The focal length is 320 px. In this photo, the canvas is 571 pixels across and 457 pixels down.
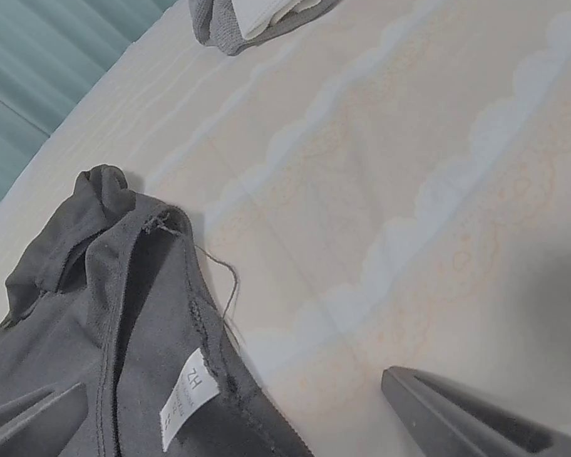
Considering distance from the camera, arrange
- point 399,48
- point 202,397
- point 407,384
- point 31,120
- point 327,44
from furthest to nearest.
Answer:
point 31,120, point 327,44, point 399,48, point 202,397, point 407,384

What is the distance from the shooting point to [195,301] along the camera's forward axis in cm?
12.1

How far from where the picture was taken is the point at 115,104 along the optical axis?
0.446 meters

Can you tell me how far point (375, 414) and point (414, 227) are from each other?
52 mm

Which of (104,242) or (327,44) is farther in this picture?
(327,44)

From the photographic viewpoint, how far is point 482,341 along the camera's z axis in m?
0.071

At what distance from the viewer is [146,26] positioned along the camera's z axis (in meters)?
1.151

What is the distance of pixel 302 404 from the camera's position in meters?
0.084

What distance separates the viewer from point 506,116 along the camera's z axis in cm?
9.5

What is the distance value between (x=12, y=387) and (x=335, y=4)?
1.123 feet

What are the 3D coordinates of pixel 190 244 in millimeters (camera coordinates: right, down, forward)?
(-42, 7, 139)

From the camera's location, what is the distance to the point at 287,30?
0.215 meters

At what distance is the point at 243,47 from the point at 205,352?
23.2 cm

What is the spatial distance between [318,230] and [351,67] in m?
0.092

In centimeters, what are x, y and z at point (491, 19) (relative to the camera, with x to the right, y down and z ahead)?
(9.4, -8.8, 11.7)

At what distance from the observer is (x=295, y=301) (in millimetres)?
104

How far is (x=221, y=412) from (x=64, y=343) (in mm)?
120

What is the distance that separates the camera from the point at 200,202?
0.160 metres

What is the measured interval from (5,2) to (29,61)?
0.280 metres

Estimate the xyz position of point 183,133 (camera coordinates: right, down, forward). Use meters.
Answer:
(-0.071, -0.068, 0.218)

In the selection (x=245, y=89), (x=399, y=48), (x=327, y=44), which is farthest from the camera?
(x=245, y=89)

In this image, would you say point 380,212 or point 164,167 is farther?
point 164,167

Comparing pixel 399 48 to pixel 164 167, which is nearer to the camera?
pixel 399 48
